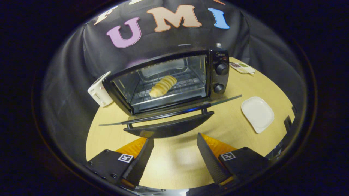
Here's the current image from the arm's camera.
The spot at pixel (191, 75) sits 381 millimeters from the camera.
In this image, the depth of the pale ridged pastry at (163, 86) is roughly 248 millimeters.
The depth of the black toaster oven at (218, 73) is 207 millimeters.
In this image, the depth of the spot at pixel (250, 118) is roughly 212 millimeters.
